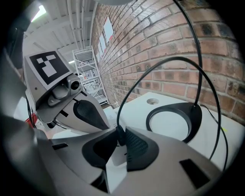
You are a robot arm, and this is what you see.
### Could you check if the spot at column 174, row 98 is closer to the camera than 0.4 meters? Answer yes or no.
yes

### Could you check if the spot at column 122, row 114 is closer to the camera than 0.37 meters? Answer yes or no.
yes

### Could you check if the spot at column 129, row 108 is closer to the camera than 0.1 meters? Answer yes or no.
no

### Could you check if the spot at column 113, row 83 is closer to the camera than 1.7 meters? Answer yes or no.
yes

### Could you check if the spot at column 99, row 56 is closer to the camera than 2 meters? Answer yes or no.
yes

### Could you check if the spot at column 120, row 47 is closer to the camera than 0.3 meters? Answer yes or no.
no

